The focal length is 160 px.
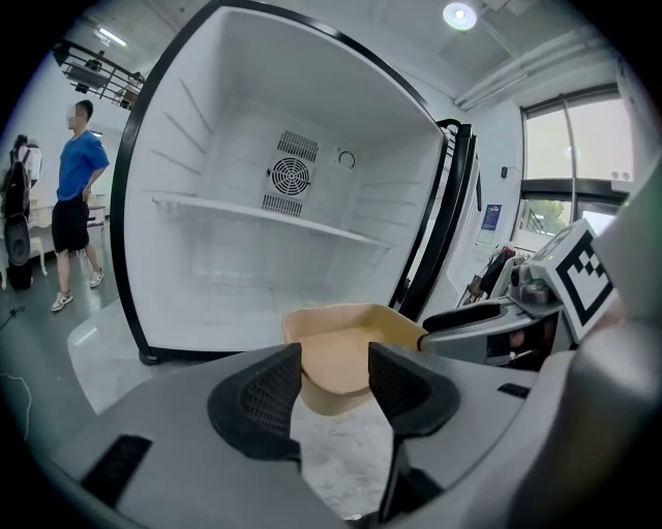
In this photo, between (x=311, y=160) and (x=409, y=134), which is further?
(x=311, y=160)

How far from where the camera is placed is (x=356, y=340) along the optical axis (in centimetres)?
16.1

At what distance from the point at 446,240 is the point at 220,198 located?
0.419m

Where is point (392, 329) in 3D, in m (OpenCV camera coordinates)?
(0.068, 0.072, 0.169)

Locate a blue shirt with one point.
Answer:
(78,196)

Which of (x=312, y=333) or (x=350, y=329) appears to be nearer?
(x=312, y=333)

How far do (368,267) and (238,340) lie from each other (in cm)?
26.9

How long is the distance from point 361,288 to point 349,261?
0.256 feet

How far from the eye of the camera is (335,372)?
0.129m

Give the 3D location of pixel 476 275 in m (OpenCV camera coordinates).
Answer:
(2.243, 0.126, 1.976)

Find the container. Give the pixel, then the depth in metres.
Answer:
(347,349), 0.149 metres

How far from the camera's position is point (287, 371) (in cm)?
7.5

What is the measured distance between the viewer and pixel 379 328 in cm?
18.2

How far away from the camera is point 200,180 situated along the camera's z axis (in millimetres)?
212

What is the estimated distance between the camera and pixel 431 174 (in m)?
0.215

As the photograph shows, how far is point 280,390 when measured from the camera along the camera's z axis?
68mm

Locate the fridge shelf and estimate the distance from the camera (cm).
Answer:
[259, 215], 16.4 cm

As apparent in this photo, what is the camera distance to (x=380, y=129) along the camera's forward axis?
0.246 meters

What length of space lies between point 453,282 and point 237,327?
1.195ft

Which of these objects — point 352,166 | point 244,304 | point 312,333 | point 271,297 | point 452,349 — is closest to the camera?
point 452,349
